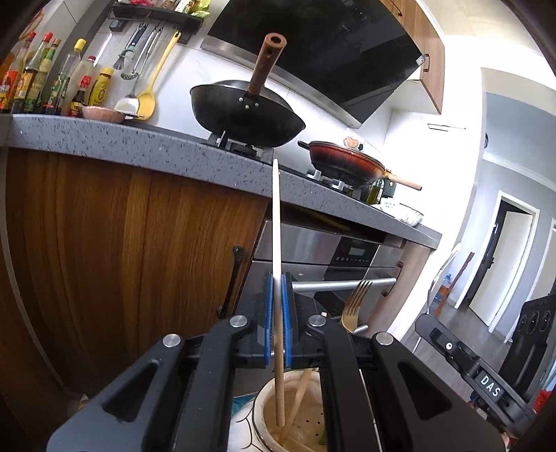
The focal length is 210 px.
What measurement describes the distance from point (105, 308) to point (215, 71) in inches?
33.91

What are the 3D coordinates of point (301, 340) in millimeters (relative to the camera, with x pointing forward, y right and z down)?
(73, 10, 42)

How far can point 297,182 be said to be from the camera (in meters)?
0.324

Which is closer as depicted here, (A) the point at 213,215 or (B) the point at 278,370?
(B) the point at 278,370

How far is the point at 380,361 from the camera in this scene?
5.6 cm

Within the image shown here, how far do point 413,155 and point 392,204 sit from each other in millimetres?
542

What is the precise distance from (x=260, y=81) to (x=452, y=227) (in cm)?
110.6

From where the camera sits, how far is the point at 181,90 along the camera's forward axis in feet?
2.076

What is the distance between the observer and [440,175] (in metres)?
0.904

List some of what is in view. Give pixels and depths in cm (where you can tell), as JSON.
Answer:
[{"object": "wooden chopstick", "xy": [276, 223]}, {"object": "black wok", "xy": [247, 118], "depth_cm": 45.9}, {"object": "red pan", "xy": [344, 162], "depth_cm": 69.4}, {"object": "white ceramic holder", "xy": [264, 414]}, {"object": "gold fork", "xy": [353, 306], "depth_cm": 21.2}, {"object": "grey counter", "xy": [139, 146], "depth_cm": 19.9}]

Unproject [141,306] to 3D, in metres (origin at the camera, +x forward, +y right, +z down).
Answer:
(0.298, -0.229, 0.134)

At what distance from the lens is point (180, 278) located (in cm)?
31.8

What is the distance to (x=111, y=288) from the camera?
0.261 metres

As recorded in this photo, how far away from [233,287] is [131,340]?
24.7 cm

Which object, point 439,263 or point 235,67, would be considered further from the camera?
point 439,263

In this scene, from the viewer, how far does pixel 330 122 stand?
100.3 centimetres

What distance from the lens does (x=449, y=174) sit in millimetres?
854

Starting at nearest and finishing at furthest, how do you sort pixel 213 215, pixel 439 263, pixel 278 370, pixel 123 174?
1. pixel 278 370
2. pixel 123 174
3. pixel 213 215
4. pixel 439 263
